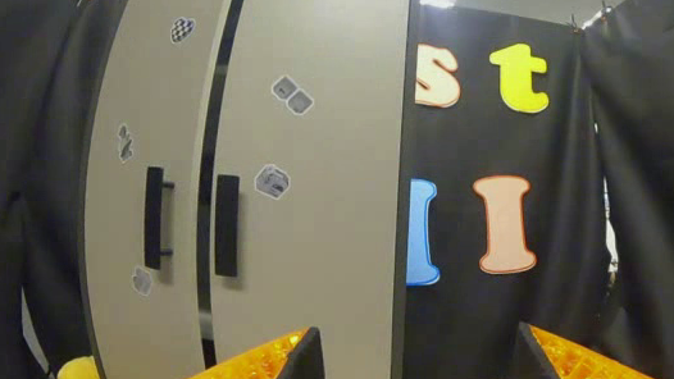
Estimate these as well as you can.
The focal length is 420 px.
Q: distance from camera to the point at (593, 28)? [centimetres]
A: 103.9
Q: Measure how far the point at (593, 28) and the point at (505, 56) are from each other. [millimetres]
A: 339
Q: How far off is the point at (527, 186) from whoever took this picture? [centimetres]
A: 105.3
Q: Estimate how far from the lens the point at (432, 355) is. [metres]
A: 0.999
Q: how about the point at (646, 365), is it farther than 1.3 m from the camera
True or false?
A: False.
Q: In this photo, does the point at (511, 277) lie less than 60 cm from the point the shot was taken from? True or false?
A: False.
